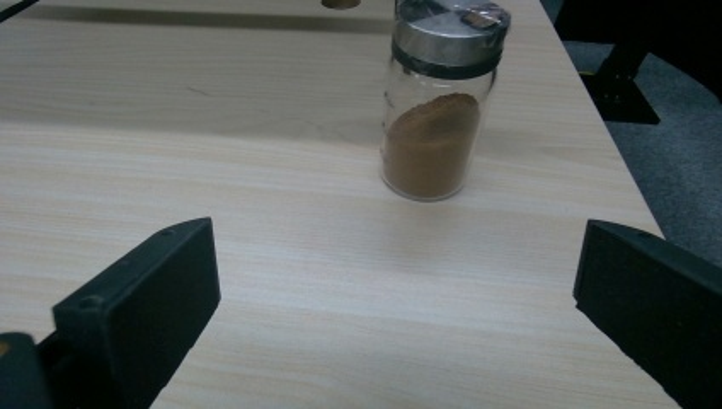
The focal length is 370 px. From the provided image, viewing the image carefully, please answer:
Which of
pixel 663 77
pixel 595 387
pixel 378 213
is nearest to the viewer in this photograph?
pixel 595 387

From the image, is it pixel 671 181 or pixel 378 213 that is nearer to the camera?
pixel 378 213

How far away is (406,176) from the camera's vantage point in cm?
23.9

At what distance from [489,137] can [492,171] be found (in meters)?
0.042

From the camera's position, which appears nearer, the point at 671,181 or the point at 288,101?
the point at 288,101

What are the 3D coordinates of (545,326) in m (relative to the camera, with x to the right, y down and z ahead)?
(0.095, 0.063, 0.189)

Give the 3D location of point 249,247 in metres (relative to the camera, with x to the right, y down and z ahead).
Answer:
(-0.066, 0.026, 0.221)

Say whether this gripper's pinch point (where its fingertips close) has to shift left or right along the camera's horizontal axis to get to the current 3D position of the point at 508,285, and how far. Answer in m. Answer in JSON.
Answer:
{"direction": "right", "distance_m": 0.073}

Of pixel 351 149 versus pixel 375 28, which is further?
pixel 375 28

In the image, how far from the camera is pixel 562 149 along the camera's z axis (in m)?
0.288

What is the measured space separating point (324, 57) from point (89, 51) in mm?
251

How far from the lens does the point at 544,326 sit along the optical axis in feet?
0.618

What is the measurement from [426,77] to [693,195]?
1556 mm

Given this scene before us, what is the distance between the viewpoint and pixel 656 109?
5.371 ft

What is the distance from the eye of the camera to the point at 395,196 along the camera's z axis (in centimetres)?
25.1

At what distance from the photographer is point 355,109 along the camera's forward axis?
0.322 meters

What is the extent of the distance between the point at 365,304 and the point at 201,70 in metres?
0.298

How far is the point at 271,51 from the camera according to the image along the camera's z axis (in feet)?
1.296

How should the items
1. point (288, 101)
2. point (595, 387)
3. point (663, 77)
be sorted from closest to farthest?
point (595, 387) < point (288, 101) < point (663, 77)

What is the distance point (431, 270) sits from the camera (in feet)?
0.694

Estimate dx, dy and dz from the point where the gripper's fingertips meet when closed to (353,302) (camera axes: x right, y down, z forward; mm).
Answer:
(-13, 46, 85)

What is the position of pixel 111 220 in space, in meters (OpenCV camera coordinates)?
(-0.158, 0.010, 0.233)

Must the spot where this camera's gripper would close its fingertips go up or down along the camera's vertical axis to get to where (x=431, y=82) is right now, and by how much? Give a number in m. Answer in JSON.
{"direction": "up", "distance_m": 0.075}

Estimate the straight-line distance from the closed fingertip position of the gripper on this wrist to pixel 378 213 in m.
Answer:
0.128

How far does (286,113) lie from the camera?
1.043 ft

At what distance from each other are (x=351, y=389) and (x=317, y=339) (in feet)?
0.094
